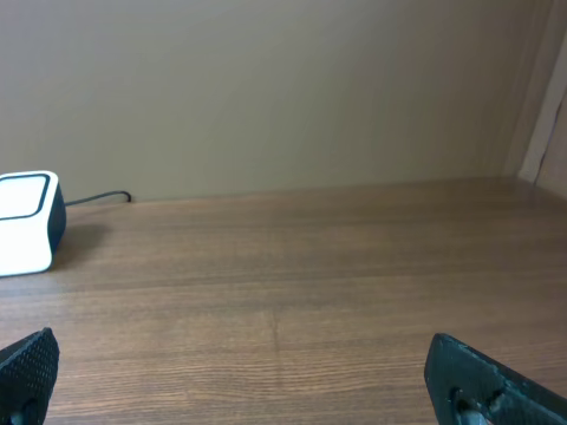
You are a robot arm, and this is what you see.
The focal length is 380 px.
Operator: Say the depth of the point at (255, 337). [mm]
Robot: Its depth is about 347 millimeters.
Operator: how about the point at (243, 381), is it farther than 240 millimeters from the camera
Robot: yes
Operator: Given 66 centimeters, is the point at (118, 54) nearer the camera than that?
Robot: yes
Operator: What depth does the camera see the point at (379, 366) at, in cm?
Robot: Depth: 32.3 centimeters.
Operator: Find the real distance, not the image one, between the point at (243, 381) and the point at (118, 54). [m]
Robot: approx 0.450 meters
